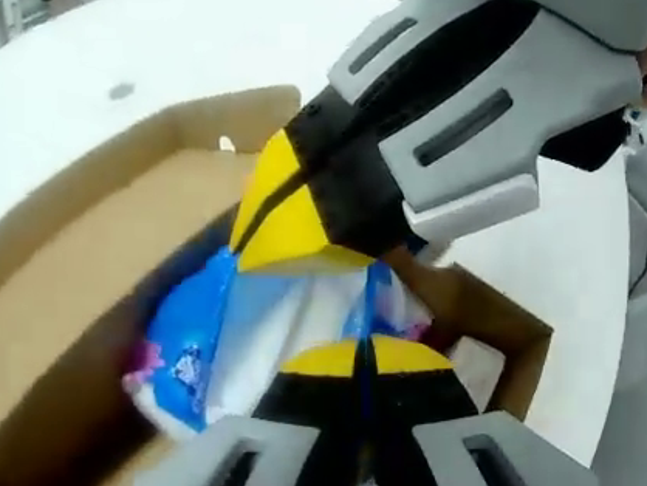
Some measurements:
The camera sees the soft blue-and-white packet seen at (208, 327) at a depth of 12 centimetres.
Given pixel (245, 223) and pixel (584, 186), the farther one from the lens is pixel (584, 186).
From the camera's viewpoint, the farther of pixel (544, 260) and pixel (263, 345) is pixel (544, 260).
